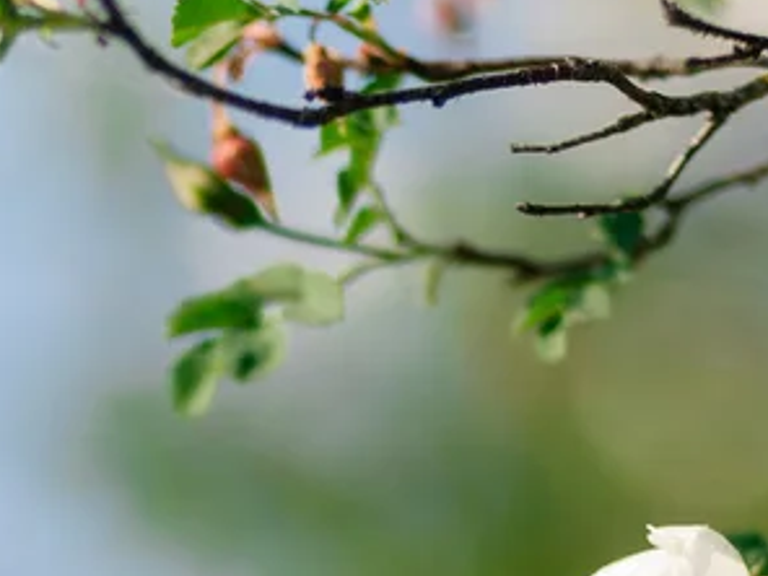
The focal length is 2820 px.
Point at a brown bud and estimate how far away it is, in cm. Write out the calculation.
Location: (240, 162)
Edges: (214, 120), (273, 219)
Size in pixels = √((273 - 214)² + (219 - 120)²) = 115 px
Actual size ≈ 1.9 cm
Distance from the camera = focal length × actual size / size in pixels = 2820 × 1.9 / 115 = 46.6 cm
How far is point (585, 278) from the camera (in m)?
0.470
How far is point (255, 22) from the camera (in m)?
0.436
